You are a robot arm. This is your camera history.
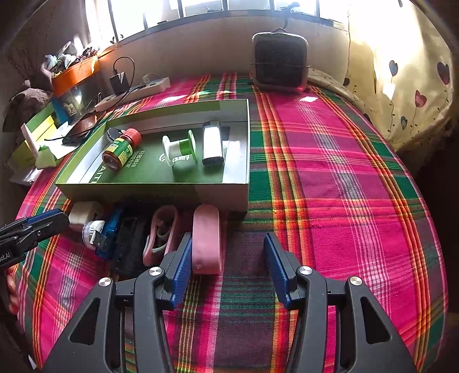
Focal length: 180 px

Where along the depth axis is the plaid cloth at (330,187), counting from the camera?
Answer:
I'd say 15.3 cm.
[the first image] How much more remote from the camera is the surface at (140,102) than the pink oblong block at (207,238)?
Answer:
25.6 cm farther.
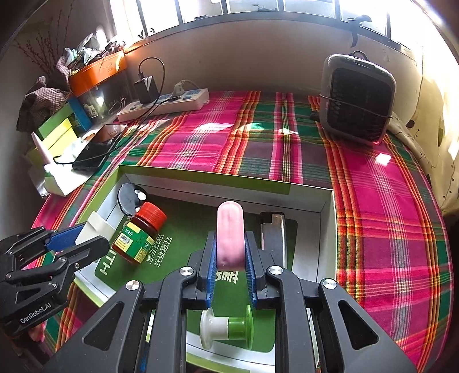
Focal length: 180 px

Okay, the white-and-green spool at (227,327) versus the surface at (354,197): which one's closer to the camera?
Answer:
It's the white-and-green spool at (227,327).
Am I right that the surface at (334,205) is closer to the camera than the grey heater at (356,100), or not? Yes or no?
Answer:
yes
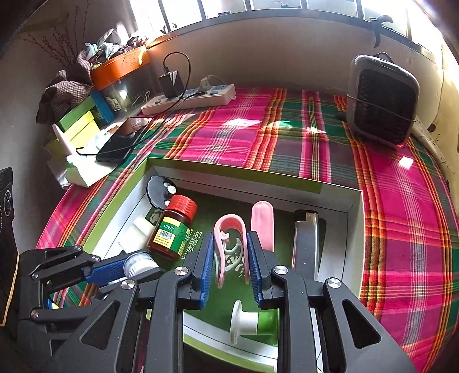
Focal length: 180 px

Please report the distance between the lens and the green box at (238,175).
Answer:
The depth is 16.7 cm.
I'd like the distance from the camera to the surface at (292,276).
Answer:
Approximately 7.1 cm.
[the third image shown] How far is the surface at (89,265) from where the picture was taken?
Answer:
Around 9.9 cm.
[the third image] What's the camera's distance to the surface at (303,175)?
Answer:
Depth: 18.9 cm.
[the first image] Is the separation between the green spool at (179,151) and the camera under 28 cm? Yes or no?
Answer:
yes
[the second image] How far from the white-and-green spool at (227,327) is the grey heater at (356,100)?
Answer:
Approximately 29.0 cm.
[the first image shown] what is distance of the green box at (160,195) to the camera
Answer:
13.4 cm from the camera.
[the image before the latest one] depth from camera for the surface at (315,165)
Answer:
About 20.0 cm.
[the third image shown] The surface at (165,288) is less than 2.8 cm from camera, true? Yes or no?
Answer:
no
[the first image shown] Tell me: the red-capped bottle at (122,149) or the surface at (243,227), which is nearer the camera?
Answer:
The surface at (243,227) is closer to the camera.
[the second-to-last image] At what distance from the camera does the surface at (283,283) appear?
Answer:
I'd estimate 7.0 cm.
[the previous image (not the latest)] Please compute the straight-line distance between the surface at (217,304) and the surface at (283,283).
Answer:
7.5 cm
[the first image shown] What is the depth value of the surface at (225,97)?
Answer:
Estimated at 30.5 cm.
